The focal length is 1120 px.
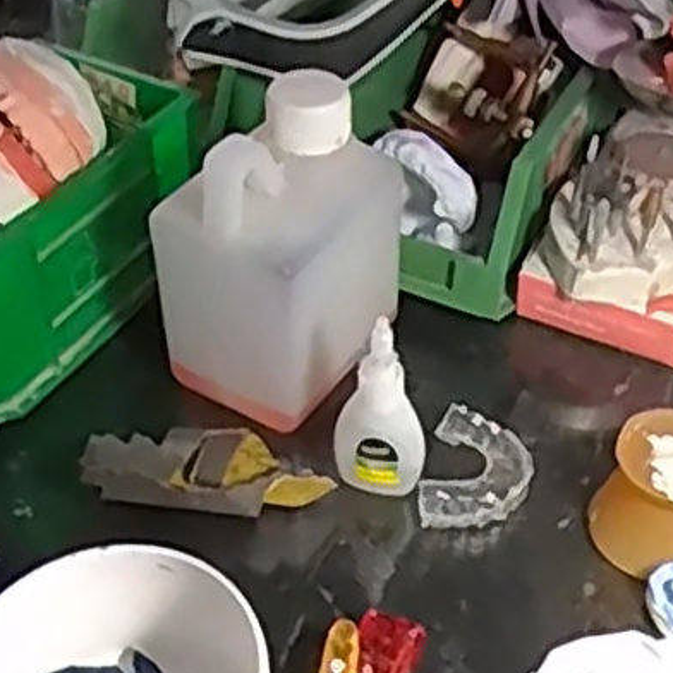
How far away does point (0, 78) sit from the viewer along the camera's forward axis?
1.441ft

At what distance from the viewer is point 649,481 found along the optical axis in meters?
0.41

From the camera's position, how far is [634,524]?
0.43 metres

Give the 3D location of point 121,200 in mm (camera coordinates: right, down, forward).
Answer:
(-94, -60, 493)

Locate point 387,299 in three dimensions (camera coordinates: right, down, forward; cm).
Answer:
(2.3, -1.6, 49.8)

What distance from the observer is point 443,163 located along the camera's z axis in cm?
51.1

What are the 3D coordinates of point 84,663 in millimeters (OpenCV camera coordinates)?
(-87, 113, 390)

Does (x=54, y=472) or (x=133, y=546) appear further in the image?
(x=54, y=472)

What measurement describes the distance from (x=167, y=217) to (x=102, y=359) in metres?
0.10

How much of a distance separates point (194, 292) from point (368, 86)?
6.19 inches

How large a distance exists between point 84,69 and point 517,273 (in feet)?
0.73

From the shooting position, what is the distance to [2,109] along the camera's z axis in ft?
1.44

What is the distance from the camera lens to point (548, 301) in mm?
512

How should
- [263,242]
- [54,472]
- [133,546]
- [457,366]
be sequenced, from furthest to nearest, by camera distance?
[457,366]
[54,472]
[263,242]
[133,546]

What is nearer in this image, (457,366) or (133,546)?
(133,546)

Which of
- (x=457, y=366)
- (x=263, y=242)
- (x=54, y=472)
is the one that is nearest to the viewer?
(x=263, y=242)

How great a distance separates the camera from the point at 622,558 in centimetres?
42.7

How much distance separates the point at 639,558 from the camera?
42.4cm

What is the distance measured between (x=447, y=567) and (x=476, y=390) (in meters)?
0.11

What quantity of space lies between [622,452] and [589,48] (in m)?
0.22

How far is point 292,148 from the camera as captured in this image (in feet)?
1.44

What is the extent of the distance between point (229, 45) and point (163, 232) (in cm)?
11.6
